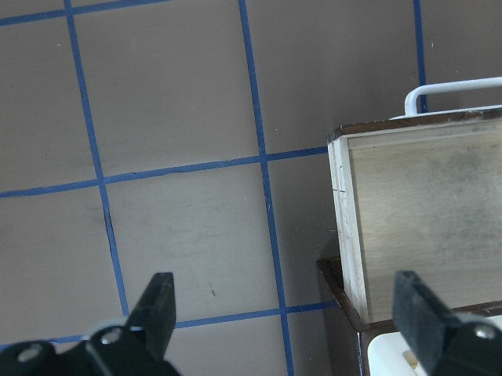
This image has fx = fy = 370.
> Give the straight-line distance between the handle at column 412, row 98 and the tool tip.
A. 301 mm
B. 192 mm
A
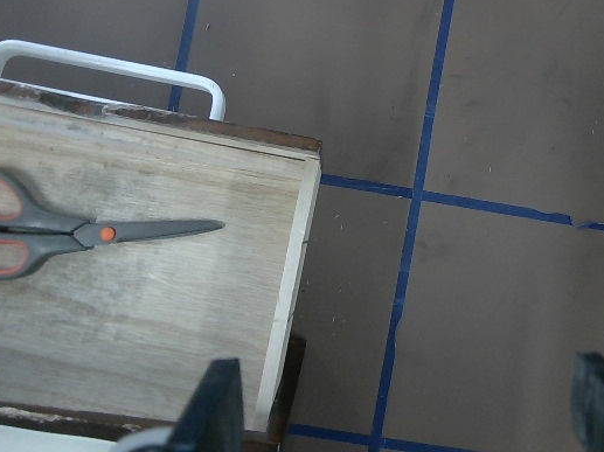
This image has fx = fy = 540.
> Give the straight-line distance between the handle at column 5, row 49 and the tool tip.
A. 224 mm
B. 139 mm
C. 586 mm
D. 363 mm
D
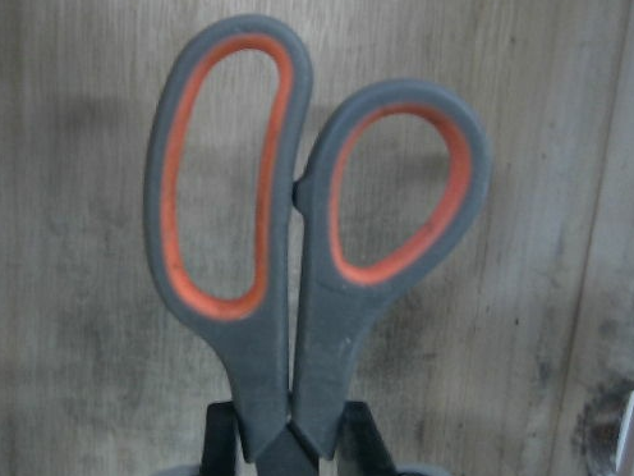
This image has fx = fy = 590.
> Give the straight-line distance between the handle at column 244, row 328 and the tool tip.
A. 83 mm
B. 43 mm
B
